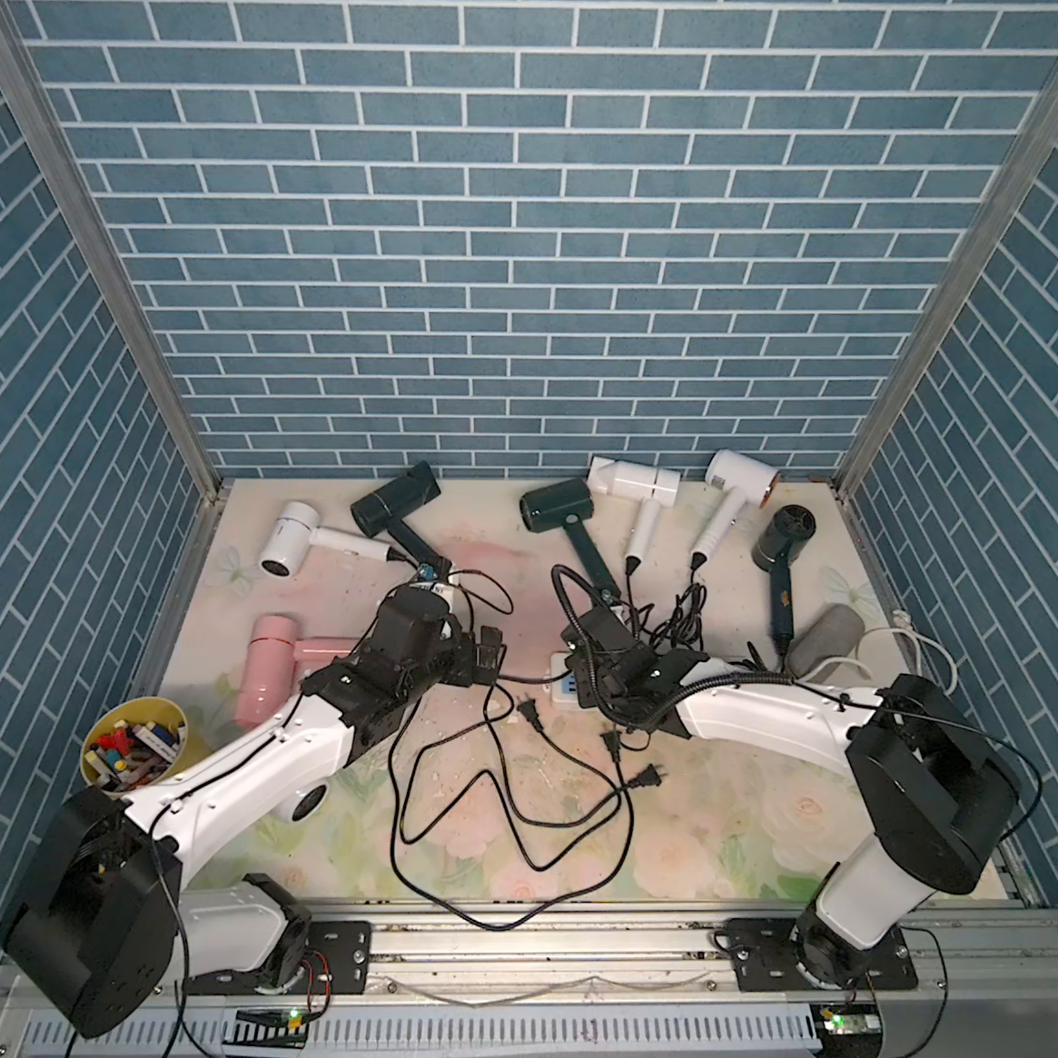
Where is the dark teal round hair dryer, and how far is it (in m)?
(789, 526), 1.027 m
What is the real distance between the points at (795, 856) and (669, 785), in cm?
16.9
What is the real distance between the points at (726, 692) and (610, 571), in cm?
49.5
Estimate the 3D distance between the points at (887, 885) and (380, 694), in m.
0.46
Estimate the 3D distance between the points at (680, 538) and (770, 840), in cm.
49.1
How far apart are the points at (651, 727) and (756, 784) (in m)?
0.34
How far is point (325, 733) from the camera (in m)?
0.56
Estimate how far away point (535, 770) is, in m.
0.90
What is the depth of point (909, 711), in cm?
48.8
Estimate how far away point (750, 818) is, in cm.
86.0
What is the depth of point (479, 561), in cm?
112.6
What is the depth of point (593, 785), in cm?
88.1
